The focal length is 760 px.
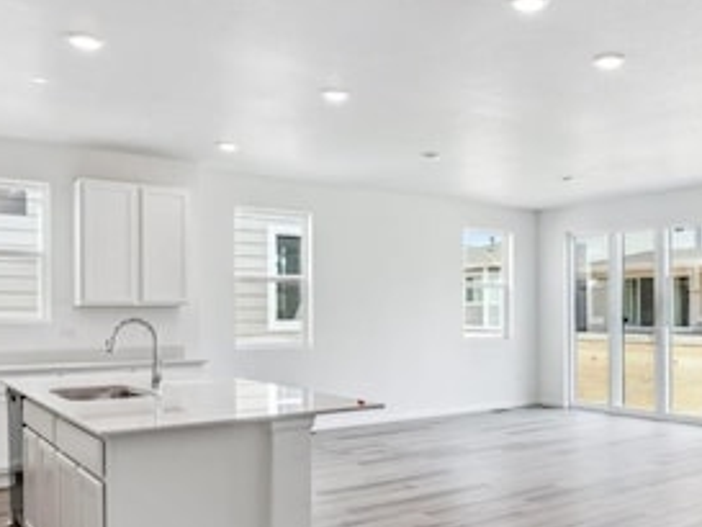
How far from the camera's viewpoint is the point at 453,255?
9.03m

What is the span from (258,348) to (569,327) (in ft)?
13.4

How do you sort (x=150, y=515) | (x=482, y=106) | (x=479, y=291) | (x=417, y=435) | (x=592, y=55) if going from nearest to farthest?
(x=150, y=515) < (x=592, y=55) < (x=482, y=106) < (x=417, y=435) < (x=479, y=291)

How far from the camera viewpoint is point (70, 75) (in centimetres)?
472

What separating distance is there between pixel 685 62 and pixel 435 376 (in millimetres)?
5449

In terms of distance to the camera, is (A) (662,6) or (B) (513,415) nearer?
(A) (662,6)

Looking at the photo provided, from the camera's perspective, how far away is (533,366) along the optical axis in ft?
31.9

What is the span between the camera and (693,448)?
6.42 m

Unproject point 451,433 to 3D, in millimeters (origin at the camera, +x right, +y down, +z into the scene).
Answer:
(1052, 1755, 7640)

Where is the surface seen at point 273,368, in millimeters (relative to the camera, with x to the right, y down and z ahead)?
(-726, 1069, 7697)

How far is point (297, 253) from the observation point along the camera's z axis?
8.01m

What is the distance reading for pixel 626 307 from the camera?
8746 millimetres

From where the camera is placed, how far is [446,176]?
24.7 feet

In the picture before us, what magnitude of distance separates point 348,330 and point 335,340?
20 centimetres

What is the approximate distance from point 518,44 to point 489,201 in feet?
17.9

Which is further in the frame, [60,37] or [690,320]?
[690,320]

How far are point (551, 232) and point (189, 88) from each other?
5.95 m

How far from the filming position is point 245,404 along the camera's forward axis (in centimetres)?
332

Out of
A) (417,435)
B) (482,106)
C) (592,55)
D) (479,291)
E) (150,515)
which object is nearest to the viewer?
(150,515)

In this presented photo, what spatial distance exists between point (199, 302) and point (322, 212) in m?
1.66

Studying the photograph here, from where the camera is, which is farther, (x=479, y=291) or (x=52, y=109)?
(x=479, y=291)

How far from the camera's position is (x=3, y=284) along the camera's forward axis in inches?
251

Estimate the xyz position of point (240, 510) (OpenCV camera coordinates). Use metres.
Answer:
(-0.42, 0.99, 3.05)
